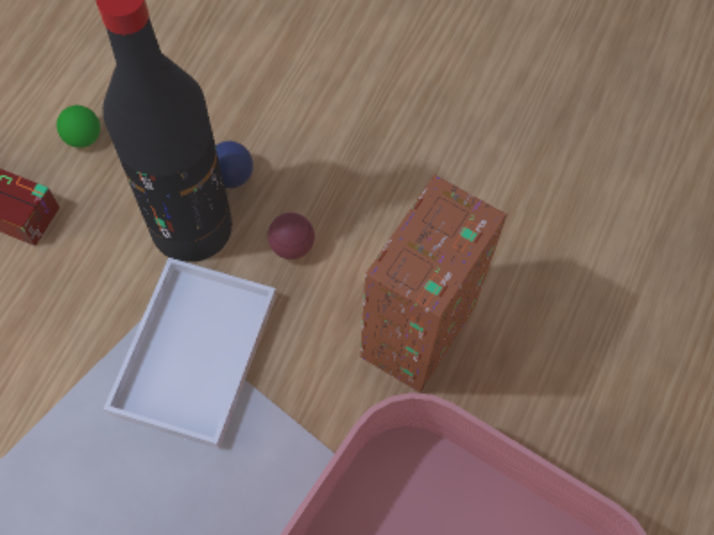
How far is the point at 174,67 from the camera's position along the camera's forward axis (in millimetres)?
662

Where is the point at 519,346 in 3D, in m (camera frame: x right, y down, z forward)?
(0.146, 0.071, 0.813)

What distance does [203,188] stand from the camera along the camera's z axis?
0.75 metres

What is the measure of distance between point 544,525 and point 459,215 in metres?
0.27

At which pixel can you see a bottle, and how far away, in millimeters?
(161, 133), 668 millimeters

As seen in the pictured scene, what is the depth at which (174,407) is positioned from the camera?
0.78 m

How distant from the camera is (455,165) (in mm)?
894

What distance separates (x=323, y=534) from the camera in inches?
28.83

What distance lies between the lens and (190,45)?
0.95 meters

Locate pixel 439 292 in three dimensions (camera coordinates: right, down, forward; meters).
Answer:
(0.058, 0.018, 0.644)

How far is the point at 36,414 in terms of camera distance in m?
0.78

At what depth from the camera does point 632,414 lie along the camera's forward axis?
787mm
